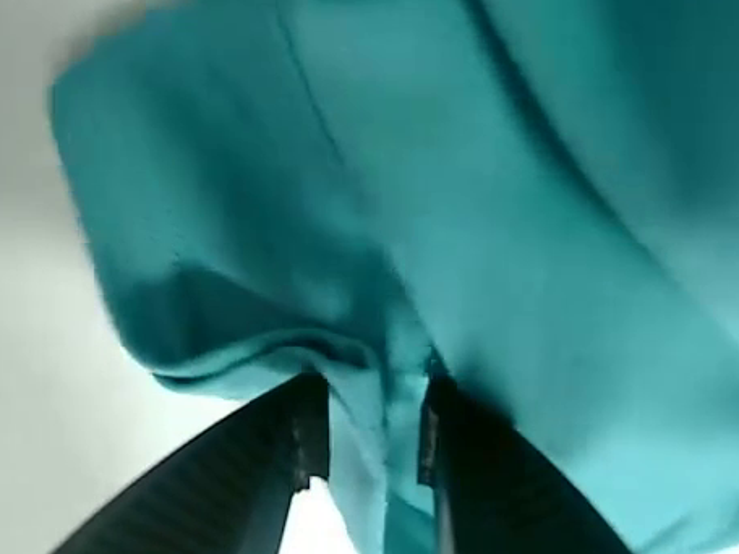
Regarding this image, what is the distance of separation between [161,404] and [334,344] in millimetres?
44

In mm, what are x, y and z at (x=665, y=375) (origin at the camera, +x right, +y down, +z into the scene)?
(54, 18, 133)

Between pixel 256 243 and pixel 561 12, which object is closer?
pixel 561 12

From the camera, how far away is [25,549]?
18.1 centimetres

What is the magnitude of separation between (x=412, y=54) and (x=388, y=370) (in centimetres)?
5.8

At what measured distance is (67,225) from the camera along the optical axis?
13.6 centimetres

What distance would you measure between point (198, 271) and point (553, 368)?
68 millimetres

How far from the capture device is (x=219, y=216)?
0.13 m

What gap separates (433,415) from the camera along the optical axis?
0.12 meters

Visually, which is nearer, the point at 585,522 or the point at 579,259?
the point at 585,522

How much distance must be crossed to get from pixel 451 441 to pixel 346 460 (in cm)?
4.1

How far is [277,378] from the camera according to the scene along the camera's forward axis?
0.14m

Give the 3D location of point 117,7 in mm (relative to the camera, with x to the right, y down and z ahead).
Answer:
(-40, -42, 116)

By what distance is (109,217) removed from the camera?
0.429 feet

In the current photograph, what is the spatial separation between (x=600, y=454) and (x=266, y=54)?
0.315ft

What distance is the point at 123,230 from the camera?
13.2 cm

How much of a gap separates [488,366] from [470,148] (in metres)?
0.04

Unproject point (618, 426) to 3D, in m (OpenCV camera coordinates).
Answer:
(0.047, 0.028, 0.138)

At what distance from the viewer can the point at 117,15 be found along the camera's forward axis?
117mm

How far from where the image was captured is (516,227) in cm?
12.5
